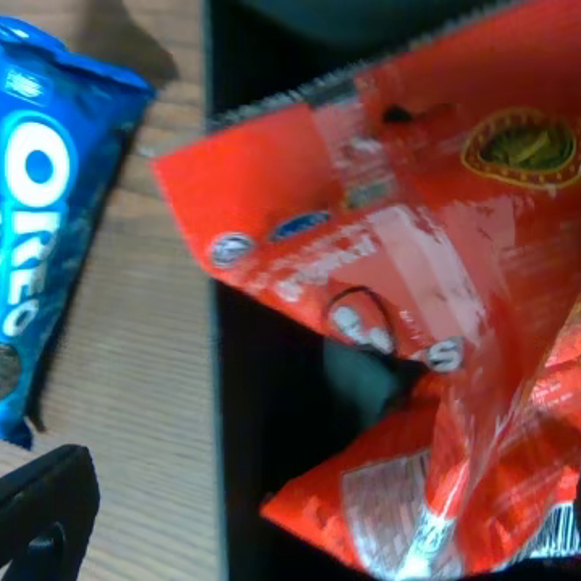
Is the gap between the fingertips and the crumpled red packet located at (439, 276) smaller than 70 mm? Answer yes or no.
yes
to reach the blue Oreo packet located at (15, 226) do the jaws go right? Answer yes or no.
no
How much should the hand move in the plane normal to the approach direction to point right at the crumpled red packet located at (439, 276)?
22 mm right; 29 mm up
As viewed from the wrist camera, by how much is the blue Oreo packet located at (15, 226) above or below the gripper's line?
9 mm up
